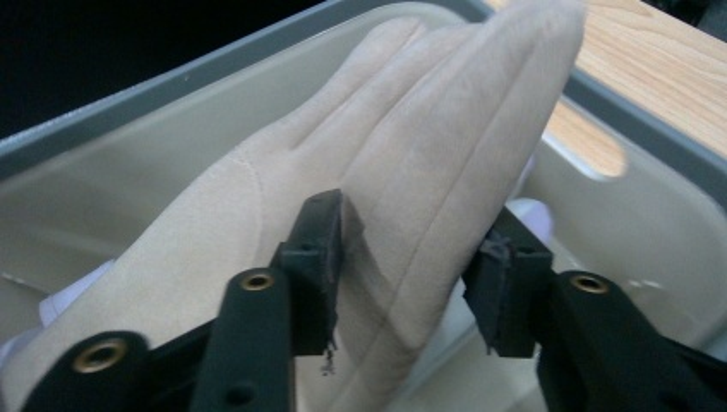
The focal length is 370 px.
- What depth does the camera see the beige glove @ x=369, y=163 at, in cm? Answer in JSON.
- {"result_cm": 10.4}
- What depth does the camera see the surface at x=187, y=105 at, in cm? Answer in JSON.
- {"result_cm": 17.3}
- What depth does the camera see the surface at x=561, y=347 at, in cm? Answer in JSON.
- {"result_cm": 6.3}
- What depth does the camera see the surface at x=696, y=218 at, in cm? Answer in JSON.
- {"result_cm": 12.6}
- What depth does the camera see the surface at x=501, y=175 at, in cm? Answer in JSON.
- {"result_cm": 8.7}
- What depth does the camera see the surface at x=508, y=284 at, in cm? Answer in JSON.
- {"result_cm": 7.3}
